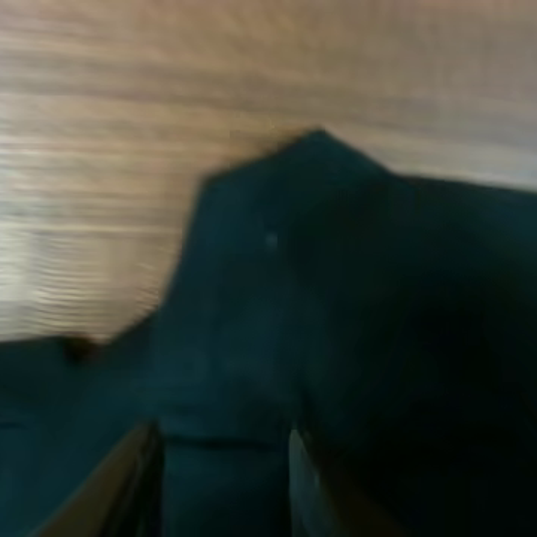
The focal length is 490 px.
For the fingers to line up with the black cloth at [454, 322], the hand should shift 86 millimeters right.
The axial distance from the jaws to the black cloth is 87 millimeters.
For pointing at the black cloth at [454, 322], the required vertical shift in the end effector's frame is down.
